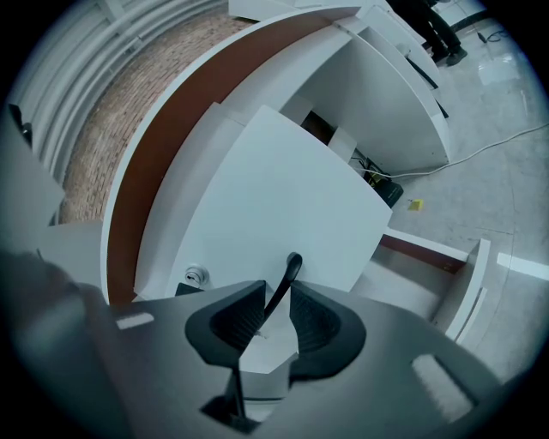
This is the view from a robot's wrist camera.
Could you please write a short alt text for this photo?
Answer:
A wide-angle view from a gripper reaching toward a white cabinet panel with a dark handle.
What distance separates pixel x=330, y=277 from the camera, in cm? A rough figure will do.
Answer:
Estimated at 12 centimetres.
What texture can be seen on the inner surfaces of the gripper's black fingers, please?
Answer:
Fine parallel ridges
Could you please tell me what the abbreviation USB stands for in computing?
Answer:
Universal Serial Bus
What's the distance to the small lock @ x=196, y=275 from the camera position, in cm? A rough figure will do.
Answer:
Roughly 10 centimetres.
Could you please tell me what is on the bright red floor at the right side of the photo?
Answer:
The floor there is actually pale grey rather than bright red, and a thin white cable runs across it.
Tell me the distance between the camera and the thin dark drawer handle @ x=290, y=269. (in cm) A rough figure will do.
Answer:
Looks like 11 centimetres.
